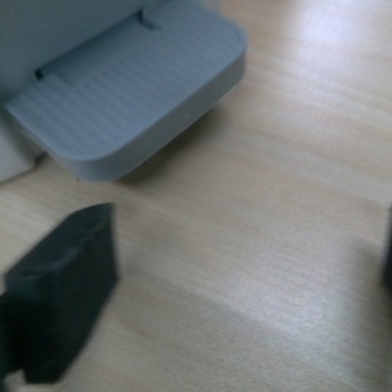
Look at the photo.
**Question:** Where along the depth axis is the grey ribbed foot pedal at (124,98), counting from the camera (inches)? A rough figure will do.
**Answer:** around 4 inches

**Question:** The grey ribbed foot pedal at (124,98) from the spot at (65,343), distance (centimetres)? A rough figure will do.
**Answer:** around 7 centimetres

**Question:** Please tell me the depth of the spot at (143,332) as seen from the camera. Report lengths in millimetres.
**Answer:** around 103 millimetres

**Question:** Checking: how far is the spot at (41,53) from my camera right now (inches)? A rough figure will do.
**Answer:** around 4 inches

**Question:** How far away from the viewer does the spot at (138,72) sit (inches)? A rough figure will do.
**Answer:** around 4 inches

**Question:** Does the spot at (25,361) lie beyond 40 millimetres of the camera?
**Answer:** yes

